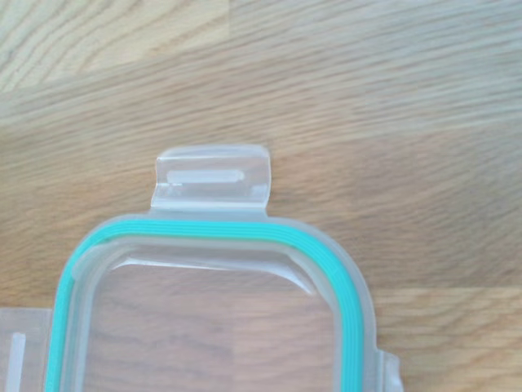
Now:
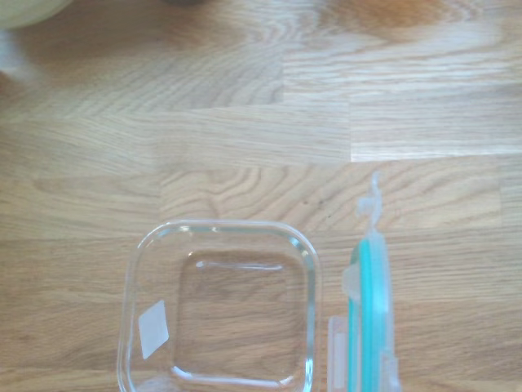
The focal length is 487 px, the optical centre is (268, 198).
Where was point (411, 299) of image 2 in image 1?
[101, 174]
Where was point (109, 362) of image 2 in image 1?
out of view
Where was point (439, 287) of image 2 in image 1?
[137, 150]
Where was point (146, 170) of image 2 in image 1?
out of view
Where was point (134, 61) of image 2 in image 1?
out of view
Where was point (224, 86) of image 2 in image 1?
out of view
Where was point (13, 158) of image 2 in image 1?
out of view
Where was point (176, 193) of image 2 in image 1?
out of view
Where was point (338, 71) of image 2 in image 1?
out of view
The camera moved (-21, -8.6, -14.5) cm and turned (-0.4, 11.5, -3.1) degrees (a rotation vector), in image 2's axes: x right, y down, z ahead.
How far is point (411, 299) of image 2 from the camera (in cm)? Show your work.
Match in image 1: (101, 174)
Lens distortion: small
With the camera's turn undone = (101, 174) rotated by (0.4, -11.5, 3.1) degrees = (-16, 155)
Shift in x = -16 − 411 = -427 px
Pixels from centre = -16 − 268 = -284 px
Depth = (focal length × move right − pixels from centre × move ahead) ÷ shift = (487 × (-21) − (-284) × (-14.5)) ÷ (-427) = (-10227 − 4118) ÷ (-427) = -14345 ÷ (-427) = 33.6 cm
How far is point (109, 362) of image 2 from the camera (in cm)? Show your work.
Match in image 1: out of view, so can't triangulate
Depth by eye ≈ 37.2 cm
